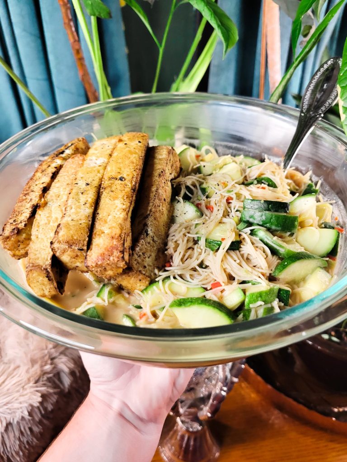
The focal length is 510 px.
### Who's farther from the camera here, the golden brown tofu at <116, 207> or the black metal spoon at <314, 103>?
black metal spoon

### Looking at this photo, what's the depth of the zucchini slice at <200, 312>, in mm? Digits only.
357

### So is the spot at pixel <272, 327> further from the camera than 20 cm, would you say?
Yes.

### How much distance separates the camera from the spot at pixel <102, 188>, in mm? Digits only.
402

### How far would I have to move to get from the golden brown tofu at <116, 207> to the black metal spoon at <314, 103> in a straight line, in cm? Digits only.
21.5

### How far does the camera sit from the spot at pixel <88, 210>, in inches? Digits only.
15.3

